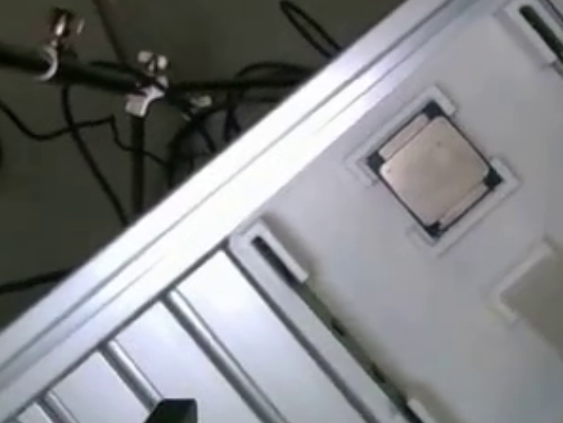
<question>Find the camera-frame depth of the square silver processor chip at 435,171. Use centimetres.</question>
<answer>Around 35.8 cm.</answer>
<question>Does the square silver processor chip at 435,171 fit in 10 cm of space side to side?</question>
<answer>Yes.</answer>
